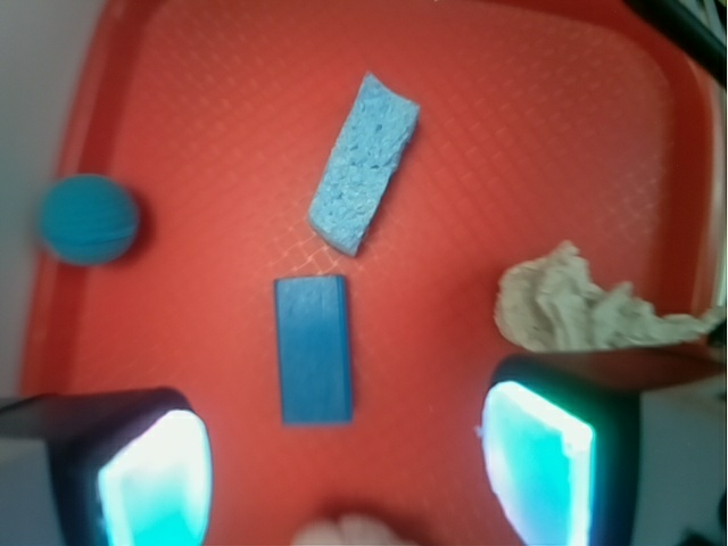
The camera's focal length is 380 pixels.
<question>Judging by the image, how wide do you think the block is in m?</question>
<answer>0.031 m</answer>
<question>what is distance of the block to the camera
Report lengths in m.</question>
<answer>0.160 m</answer>
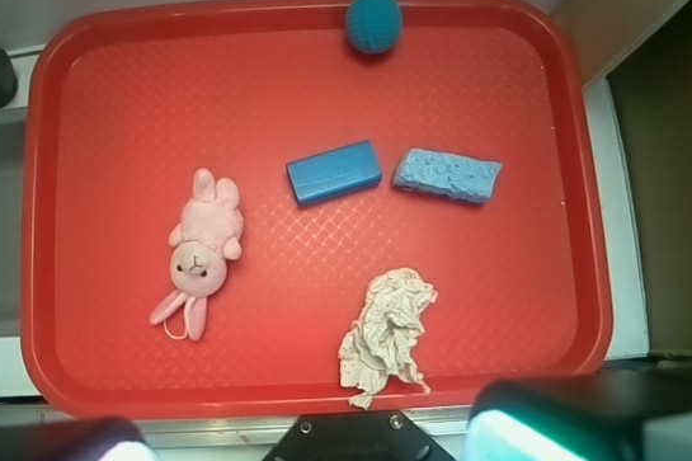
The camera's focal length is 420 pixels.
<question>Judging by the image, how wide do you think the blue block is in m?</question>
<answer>0.032 m</answer>
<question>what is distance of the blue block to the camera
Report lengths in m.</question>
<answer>0.292 m</answer>
